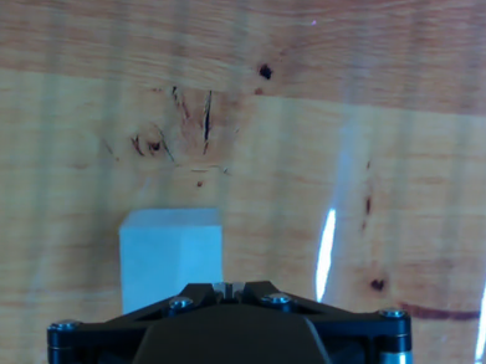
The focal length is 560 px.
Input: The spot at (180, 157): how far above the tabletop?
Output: It's 0.0 centimeters up.
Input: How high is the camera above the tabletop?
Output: The camera is at 37.8 centimeters.
